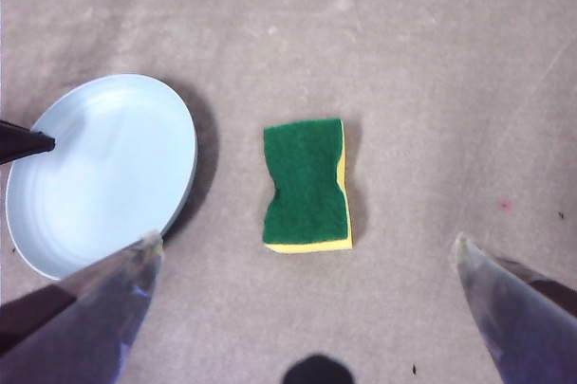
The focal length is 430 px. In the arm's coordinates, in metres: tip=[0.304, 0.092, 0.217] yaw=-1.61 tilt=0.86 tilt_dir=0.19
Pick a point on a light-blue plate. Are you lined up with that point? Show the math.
Light-blue plate: at (112, 184)
Spot straight below the gripper: (378, 320)
Offset right in the image ≈ -0.246 m
Offset up in the image ≈ 0.126 m
Image right, in the arm's axes = (cos(yaw), sin(yaw)) = (cos(-1.61), sin(-1.61)) = (-0.039, -0.999)
Image up, in the arm's axes = (-sin(yaw), cos(yaw)) = (0.999, -0.039)
Move = offset right × image right + offset up × image up = -0.246 × (-0.039, -0.999) + 0.126 × (0.999, -0.039) = (0.135, 0.241) m
Target = tip + move = (0.304, 0.092) + (0.135, 0.241) = (0.439, 0.333) m
Length of the move = √(0.135² + 0.241²) = 0.276 m
Lined up (within 0.02 m)? 0.276 ≥ 0.02, so no
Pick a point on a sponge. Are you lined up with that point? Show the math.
Sponge: at (308, 214)
Spot straight below the gripper: (378, 320)
Offset right in the image ≈ -0.044 m
Offset up in the image ≈ 0.071 m
Image right, in the arm's axes = (cos(yaw), sin(yaw)) = (cos(-1.61), sin(-1.61)) = (-0.039, -0.999)
Image up, in the arm's axes = (-sin(yaw), cos(yaw)) = (0.999, -0.039)
Move = offset right × image right + offset up × image up = -0.044 × (-0.039, -0.999) + 0.071 × (0.999, -0.039) = (0.073, 0.041) m
Target = tip + move = (0.304, 0.092) + (0.073, 0.041) = (0.377, 0.133) m
Length of the move = √(0.073² + 0.041²) = 0.084 m
Lined up (within 0.02 m)? 0.084 ≥ 0.02, so no
